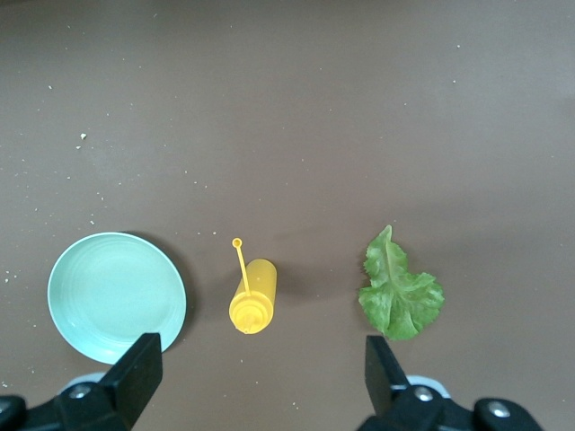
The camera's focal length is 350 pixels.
The mint-green plate at pixel (117, 291), left or right of the fingertips, and how much?
1: left by 0.241 m
2: right by 0.241 m
=> 1
Teleop check — nudging the hand 0.2 m forward, would it still be short of the mint-green plate at pixel (117, 291)?
1: No
2: Yes
=> 2
Does the end effector need a leftward or rightward shift to align with the yellow squeeze bottle at pixel (254, 298)?
1: right
2: left
=> 2
With 0.29 m more along my pointing direction, would I still be short of the yellow squeeze bottle at pixel (254, 298)?
1: No
2: Yes
=> 1
